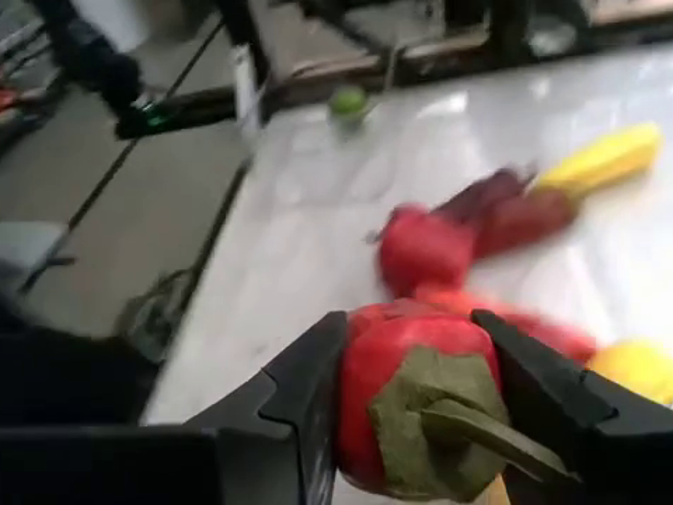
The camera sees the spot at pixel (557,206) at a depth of 39 cm.
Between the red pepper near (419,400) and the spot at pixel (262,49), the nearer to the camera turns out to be the red pepper near (419,400).
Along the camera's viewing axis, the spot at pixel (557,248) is 39 cm out.
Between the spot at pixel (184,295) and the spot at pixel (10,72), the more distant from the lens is the spot at pixel (10,72).
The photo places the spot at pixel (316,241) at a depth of 49 cm.
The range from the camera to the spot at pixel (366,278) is 43 cm.
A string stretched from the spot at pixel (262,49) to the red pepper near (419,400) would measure 70 cm.
